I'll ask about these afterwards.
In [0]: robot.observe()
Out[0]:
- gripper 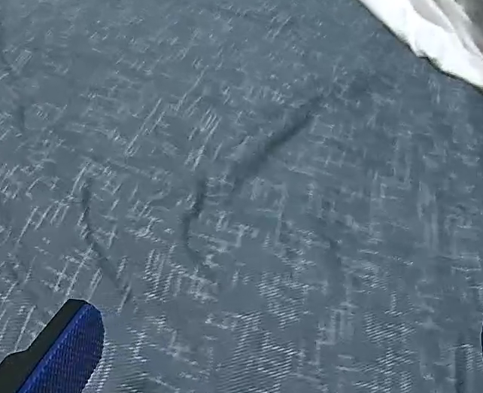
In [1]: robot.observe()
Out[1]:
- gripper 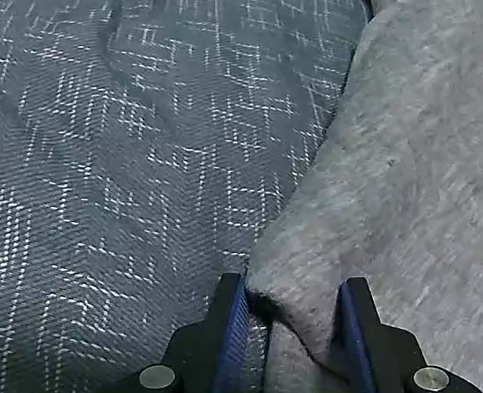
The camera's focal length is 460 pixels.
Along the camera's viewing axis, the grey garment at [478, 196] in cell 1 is 0.158 m out.
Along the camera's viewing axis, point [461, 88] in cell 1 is 0.160 m out.
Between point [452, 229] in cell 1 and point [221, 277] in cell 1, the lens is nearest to point [221, 277] in cell 1.
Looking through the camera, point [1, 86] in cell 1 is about 0.126 m away.
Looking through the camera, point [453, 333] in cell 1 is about 0.131 m away.
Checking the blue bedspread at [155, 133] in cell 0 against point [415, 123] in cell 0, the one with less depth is the blue bedspread at [155, 133] in cell 0.
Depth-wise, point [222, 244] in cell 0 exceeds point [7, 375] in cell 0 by 0.139 m.
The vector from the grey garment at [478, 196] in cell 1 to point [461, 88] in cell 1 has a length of 0.042 m.
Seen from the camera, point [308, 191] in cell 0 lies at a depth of 0.250 m.
